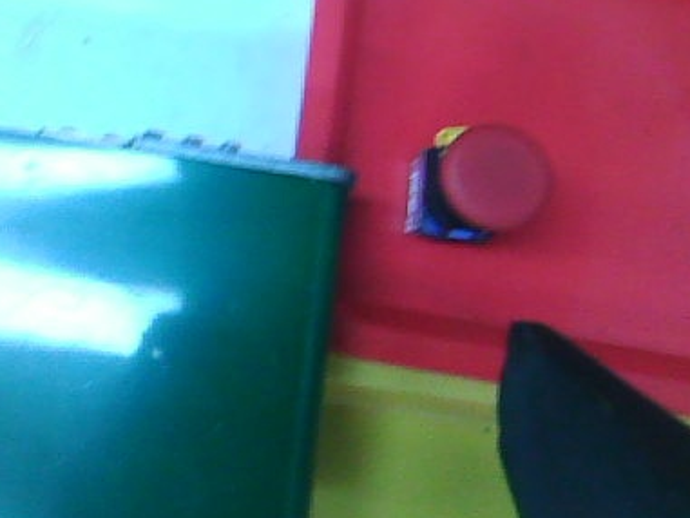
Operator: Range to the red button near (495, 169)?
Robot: about 30.8 centimetres
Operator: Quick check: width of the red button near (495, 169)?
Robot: about 3.7 centimetres
